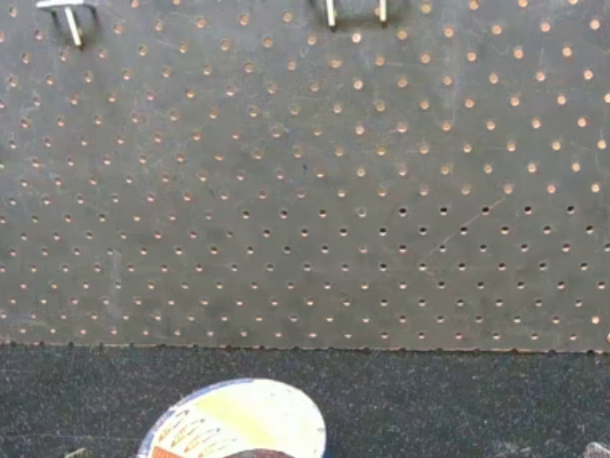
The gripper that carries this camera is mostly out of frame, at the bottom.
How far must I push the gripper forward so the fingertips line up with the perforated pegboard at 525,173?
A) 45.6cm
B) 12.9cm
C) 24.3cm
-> C
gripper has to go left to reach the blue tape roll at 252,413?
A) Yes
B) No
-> A
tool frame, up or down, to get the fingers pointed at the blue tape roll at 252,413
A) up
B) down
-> B
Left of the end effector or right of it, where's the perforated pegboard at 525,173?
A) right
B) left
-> A
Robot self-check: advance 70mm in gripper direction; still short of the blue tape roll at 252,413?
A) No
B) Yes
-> B
